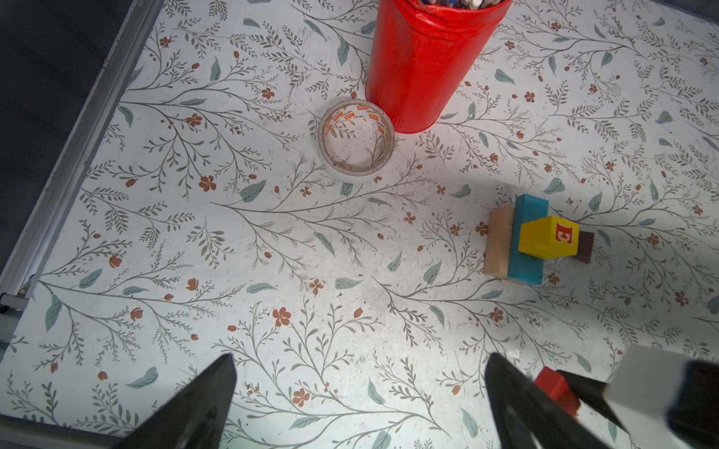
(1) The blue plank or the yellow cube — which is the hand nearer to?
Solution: yellow cube
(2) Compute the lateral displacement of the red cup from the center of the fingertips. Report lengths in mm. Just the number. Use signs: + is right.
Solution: 60
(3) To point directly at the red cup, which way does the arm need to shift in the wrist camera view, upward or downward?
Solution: up
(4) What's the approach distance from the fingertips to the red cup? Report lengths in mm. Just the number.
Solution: 180
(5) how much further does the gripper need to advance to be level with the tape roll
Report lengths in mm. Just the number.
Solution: 269
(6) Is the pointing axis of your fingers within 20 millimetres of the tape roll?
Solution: No.
